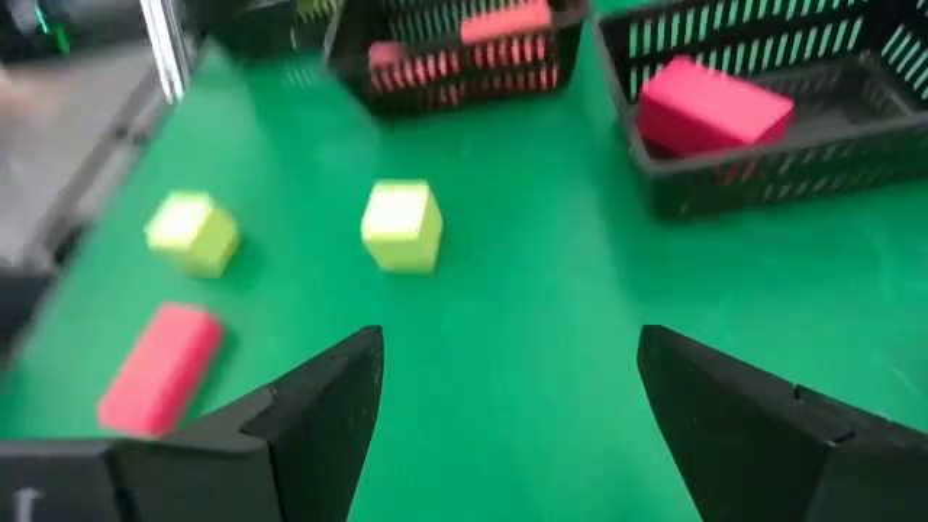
Pushing the magenta-red rectangular block located at [706, 113] in a straight line until it touches the yellow block located at [400, 224]: which way does the magenta-red rectangular block located at [706, 113] travel in the camera's view, right or left?
A: right
B: left
Answer: B
If a push sent the salmon-red bar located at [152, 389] sliding away from the magenta-red rectangular block located at [706, 113], which direction would it head from the camera's viewpoint, left or right?
A: right
B: left
Answer: B
If a caption for this image read 'the salmon-red bar is on the left, the yellow block located at [400, 224] is on the right', would the caption contain an error?
A: yes
B: no
Answer: B
If you slide a card upward over the picture from the bottom, which of the magenta-red rectangular block located at [706, 113] or the salmon-red bar disappears later?
A: the magenta-red rectangular block
B: the salmon-red bar
Answer: A
